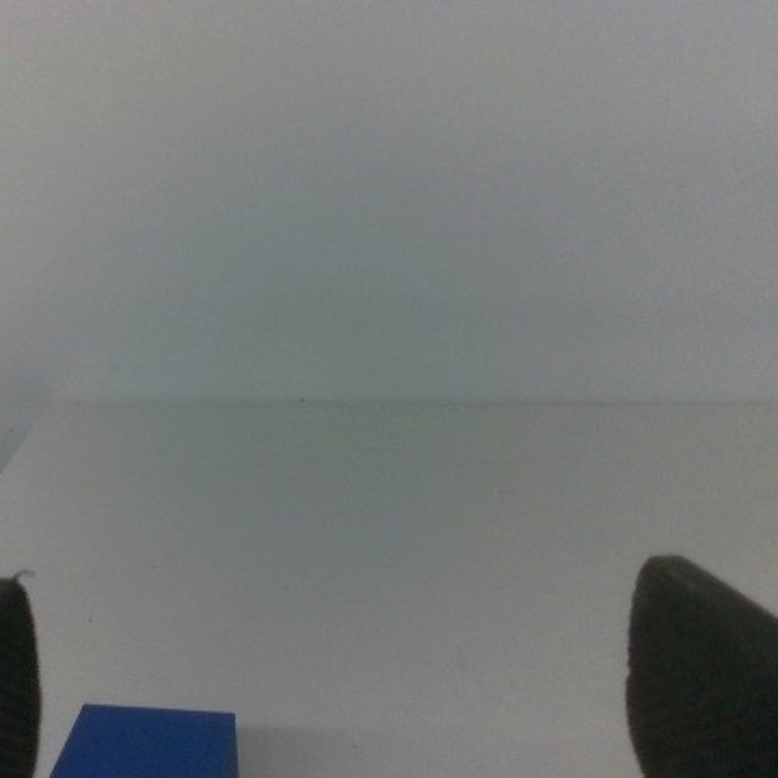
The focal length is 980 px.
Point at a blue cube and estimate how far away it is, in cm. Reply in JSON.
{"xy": [130, 742], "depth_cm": 30.2}
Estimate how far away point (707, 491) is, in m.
0.542
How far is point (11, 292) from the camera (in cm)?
63.9
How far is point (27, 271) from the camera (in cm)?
63.1
